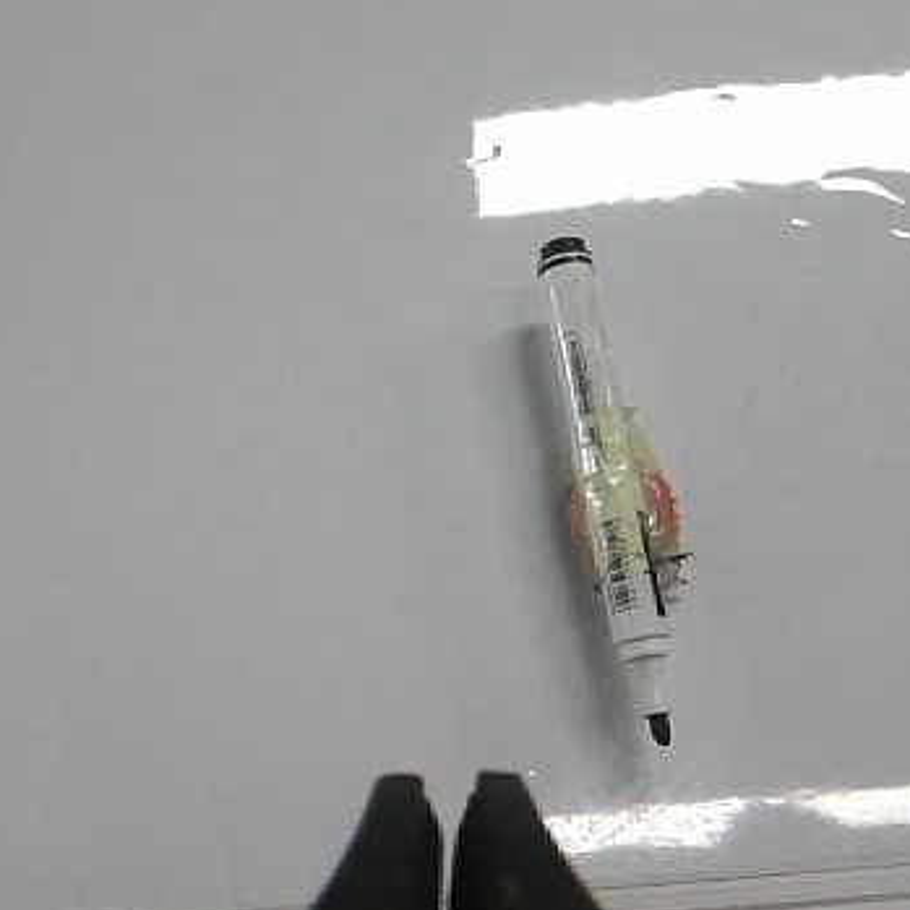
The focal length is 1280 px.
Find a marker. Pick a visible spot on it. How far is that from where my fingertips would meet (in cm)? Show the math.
Where the fingertips would meet: at (443, 866), depth ≈ 11.6 cm
Marker: at (621, 507), depth ≈ 33.1 cm
Ahead = object depth - fingertip depth = 33.1 - 11.6 = 21.5 cm
Right of the fingertips ≈ 4.5 cm
Down from the fingertips ≈ -3.1 cm
Straight-line distance = sqrt(ahead^2 + right^2 + down^2) = sqrt(21.5^2 + 4.5^2 + (-3.1)^2) = 22.2 cm
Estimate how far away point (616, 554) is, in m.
0.33
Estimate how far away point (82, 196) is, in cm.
38.3
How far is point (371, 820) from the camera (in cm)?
9.9
